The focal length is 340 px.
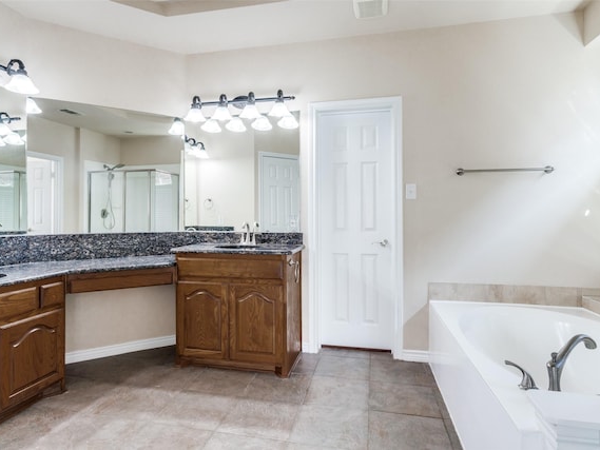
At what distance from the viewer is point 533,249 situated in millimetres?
2411

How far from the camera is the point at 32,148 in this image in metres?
2.32

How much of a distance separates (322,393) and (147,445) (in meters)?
1.00

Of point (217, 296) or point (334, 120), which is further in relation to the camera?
point (334, 120)

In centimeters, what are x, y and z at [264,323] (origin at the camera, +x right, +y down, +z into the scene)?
(-25, 68, 230)

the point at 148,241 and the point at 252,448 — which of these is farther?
the point at 148,241

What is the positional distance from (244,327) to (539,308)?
6.47 feet

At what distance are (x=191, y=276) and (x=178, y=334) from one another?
1.46 feet

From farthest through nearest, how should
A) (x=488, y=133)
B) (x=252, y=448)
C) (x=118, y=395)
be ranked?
(x=488, y=133)
(x=118, y=395)
(x=252, y=448)

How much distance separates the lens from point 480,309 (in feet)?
7.45

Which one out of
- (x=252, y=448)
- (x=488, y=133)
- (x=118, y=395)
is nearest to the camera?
(x=252, y=448)

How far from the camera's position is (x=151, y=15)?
235 cm

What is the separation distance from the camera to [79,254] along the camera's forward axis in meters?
2.52

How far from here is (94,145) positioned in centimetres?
259

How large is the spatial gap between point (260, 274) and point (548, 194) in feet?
6.77

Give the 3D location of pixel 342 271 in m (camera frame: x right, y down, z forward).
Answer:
(0.35, 0.39, 2.86)

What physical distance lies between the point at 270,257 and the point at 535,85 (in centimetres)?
220

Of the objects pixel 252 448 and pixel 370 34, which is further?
pixel 370 34

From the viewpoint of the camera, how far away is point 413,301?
2.58 metres

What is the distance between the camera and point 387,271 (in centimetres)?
277

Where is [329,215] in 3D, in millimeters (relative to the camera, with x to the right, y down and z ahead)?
(247, -80, 2864)

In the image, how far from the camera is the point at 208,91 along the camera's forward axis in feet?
9.50

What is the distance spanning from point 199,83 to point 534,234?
288 cm
